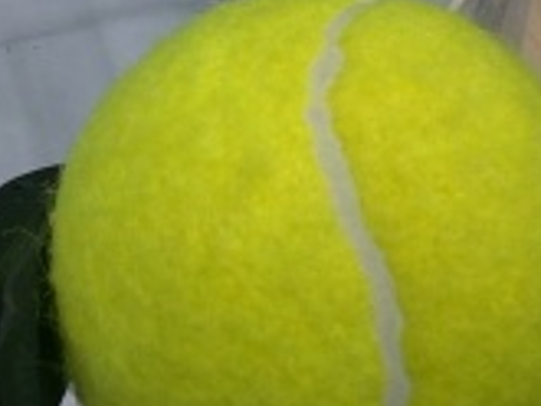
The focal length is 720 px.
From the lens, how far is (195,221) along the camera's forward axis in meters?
0.064

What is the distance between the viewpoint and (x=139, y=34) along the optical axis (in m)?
0.419

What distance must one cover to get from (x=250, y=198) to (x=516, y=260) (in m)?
0.024

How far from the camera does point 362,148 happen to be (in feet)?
0.207

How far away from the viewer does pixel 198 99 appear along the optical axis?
0.068 metres

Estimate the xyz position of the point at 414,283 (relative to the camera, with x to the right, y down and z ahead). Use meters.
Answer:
(0.012, 0.007, 0.062)

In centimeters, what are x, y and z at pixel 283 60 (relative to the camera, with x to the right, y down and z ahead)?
(0.1, -1.4, 6.8)

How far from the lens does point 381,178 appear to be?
0.063 metres

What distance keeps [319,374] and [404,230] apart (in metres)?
0.014

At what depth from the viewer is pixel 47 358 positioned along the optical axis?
0.078 meters

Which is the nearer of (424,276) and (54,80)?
(424,276)

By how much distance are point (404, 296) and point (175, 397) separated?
23 mm

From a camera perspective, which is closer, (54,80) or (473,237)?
(473,237)

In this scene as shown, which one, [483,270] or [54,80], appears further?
[54,80]

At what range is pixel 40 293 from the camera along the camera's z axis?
0.253 feet

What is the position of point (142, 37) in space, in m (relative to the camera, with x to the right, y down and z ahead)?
(-0.076, -0.098, 0.418)

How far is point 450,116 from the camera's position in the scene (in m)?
0.066

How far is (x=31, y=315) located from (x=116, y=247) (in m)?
0.015

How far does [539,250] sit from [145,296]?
3.6 cm

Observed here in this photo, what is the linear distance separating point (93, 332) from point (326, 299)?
0.96 inches

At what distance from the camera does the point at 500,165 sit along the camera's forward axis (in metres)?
0.066
